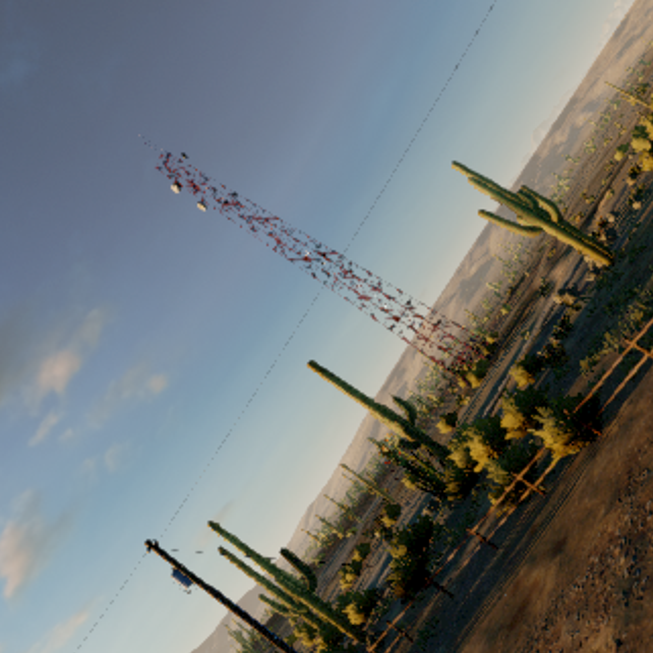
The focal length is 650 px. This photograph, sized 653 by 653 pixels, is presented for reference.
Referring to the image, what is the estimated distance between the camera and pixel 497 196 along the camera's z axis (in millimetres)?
32028

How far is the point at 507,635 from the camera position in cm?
1369

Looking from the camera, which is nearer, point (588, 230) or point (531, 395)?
point (531, 395)

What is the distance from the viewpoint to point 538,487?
17422 mm

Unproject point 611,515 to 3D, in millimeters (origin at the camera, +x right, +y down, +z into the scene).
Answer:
(5256, 3407, 11923)

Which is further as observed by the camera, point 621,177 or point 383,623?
point 621,177

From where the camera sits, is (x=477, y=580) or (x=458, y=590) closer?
(x=477, y=580)

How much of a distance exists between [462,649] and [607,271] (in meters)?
21.4

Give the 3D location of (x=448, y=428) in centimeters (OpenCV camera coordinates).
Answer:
(1349, 1067, 7044)

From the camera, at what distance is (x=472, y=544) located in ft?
73.1

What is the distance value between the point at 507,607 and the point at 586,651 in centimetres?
557

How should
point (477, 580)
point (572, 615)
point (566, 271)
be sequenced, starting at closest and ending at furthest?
point (572, 615), point (477, 580), point (566, 271)

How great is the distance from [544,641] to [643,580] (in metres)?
3.13

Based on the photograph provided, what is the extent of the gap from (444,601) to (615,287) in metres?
14.8

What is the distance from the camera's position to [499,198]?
3200 cm

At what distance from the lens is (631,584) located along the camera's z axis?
9420 mm

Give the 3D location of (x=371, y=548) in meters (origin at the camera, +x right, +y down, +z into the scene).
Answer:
(5.78, 26.11, 79.74)

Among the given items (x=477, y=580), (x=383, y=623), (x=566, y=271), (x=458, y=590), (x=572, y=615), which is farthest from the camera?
(x=566, y=271)

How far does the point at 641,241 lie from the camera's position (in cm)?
2825

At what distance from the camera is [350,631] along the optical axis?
30746 millimetres

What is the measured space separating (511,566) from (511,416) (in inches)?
341

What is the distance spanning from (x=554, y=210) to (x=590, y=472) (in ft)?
71.9

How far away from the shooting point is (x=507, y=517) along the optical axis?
20.0m
